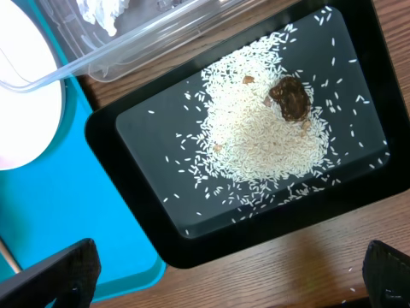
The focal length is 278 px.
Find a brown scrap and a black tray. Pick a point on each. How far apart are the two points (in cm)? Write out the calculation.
Brown scrap: pixel (289, 97), depth ~ 25.4 cm
Black tray: pixel (143, 197), depth ~ 30.6 cm
Offset across the image ~ 17.9 cm
Depth offset = 30.6 - 25.4 = 5.2 cm
Distance = sqrt(offset across the image**2 + depth offset**2) = sqrt(17.9**2 + 5.2**2) = 18.6 cm
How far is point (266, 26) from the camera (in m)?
0.25
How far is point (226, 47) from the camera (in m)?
0.26
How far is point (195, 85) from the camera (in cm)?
27.4
